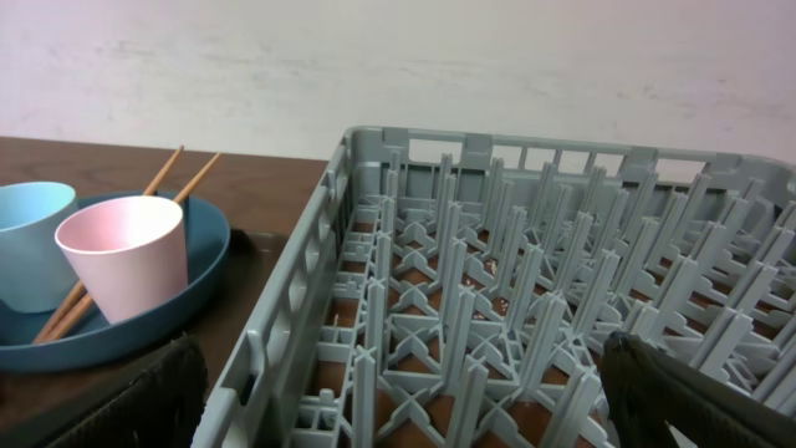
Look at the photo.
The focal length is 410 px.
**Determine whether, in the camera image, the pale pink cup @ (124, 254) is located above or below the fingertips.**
Above

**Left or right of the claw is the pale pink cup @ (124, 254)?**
Left

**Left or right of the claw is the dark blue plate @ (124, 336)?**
Left

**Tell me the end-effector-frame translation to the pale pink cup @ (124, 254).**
Left by 6.8 in / down by 2.1 in / forward by 5.9 in

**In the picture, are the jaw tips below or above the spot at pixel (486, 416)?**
Above

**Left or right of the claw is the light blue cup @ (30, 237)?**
Left

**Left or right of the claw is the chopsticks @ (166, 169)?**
Left

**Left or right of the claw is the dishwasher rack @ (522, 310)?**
Right

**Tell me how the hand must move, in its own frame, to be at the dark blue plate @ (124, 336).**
Left by 7.0 in / down by 4.2 in / forward by 5.3 in

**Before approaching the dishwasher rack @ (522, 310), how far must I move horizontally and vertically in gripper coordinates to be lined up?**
Right by 3.8 in / down by 4.7 in

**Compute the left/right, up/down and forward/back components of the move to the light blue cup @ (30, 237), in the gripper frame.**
Left by 9.9 in / down by 2.1 in / forward by 6.8 in

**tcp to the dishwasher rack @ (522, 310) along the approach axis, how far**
About 7.2 in

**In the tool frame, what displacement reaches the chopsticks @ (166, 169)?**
Left by 9.5 in / down by 2.1 in / forward by 13.1 in

